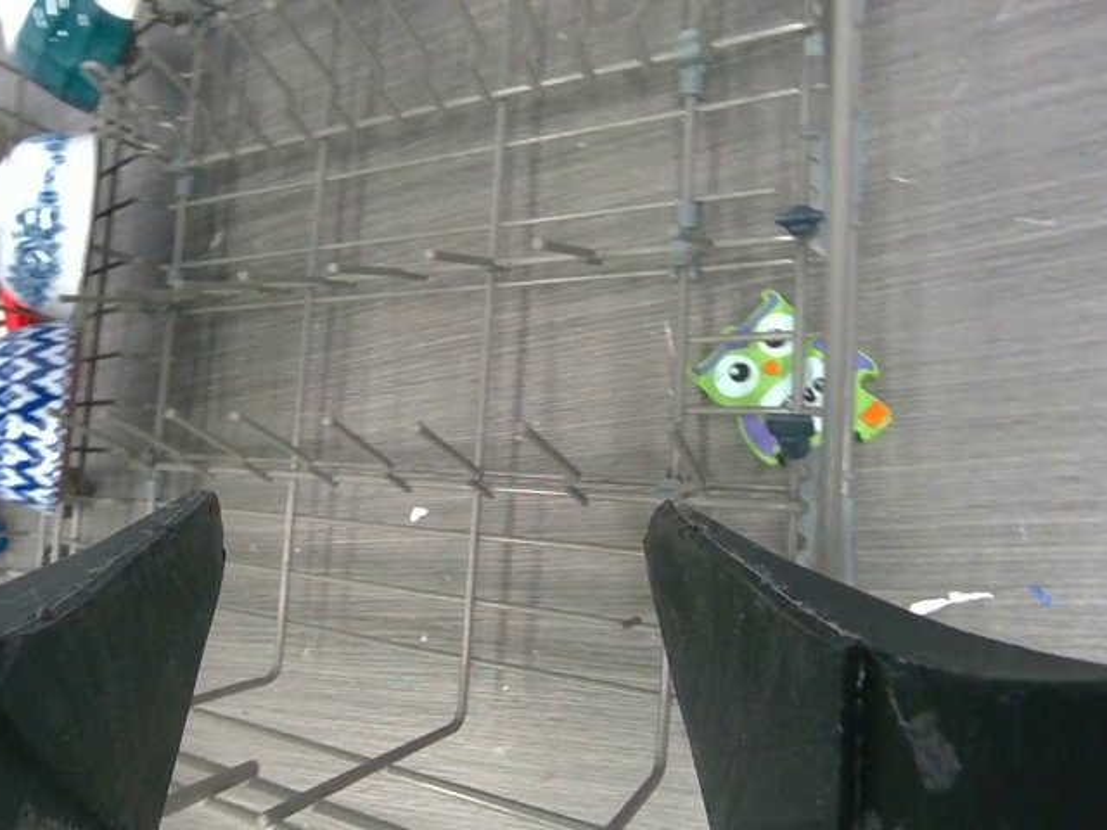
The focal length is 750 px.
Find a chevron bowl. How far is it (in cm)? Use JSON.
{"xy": [26, 367], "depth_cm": 39.4}
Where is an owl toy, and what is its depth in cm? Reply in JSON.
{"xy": [744, 372], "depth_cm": 30.3}
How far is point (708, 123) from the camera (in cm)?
34.2
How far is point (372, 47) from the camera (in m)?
0.443
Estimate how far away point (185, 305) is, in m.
0.501
